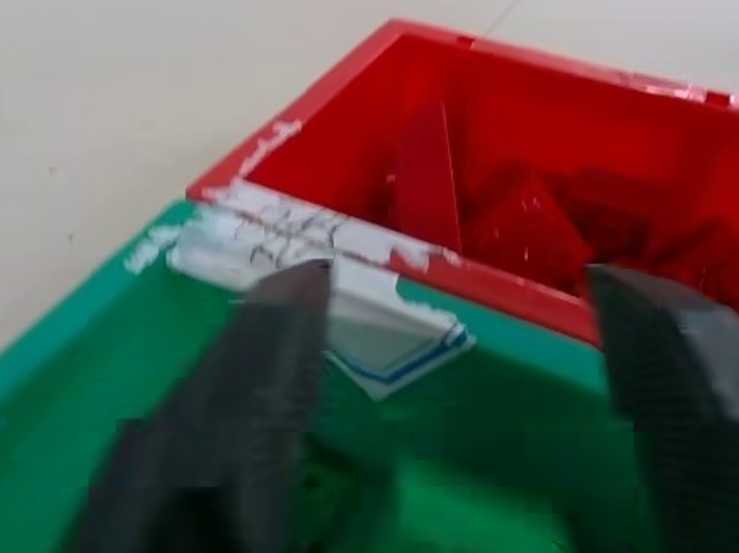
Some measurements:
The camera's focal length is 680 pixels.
larger camera distance the spot at [511, 140] or the white label scrap near [295, 244] ... the spot at [511, 140]
camera-to-spot at [407, 109] distance ... 259 mm
closer to camera (the spot at [263, 213] vs the spot at [355, 58]) ... the spot at [263, 213]
the spot at [511, 106] camera distance ... 238 mm
measured depth of the spot at [552, 145] ... 237 mm
